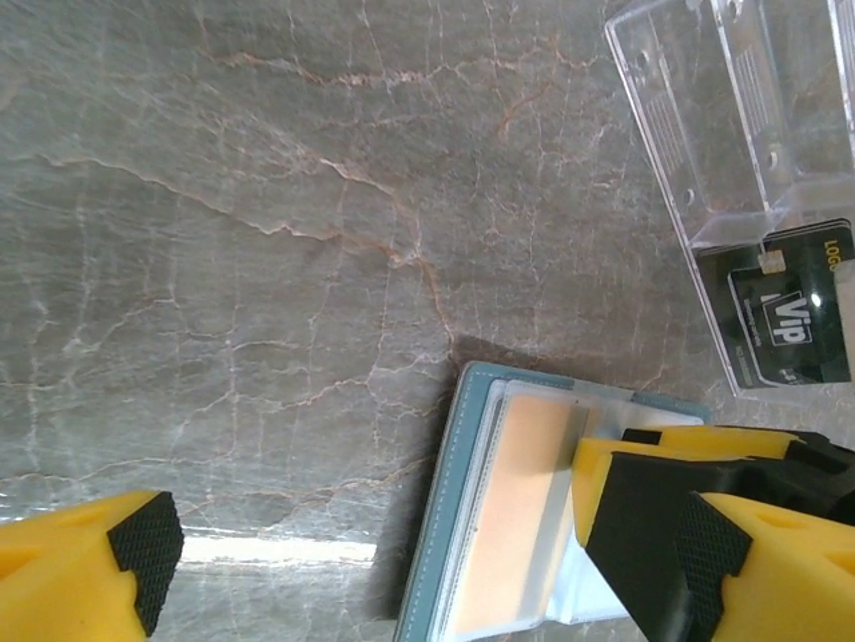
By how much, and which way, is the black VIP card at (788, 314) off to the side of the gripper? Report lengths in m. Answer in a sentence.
The side offset from the fingertips to the black VIP card at (788, 314) works out to 0.161 m right.
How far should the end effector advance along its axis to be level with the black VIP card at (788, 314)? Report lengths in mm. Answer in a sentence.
Projected onto the approach axis, the distance from the fingertips to the black VIP card at (788, 314) comes to 145 mm.
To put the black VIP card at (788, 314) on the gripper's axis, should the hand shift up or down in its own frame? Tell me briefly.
It's down in the gripper's frame.
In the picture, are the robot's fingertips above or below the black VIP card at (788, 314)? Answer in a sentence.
In the picture, the robot's fingertips are below the black VIP card at (788, 314).
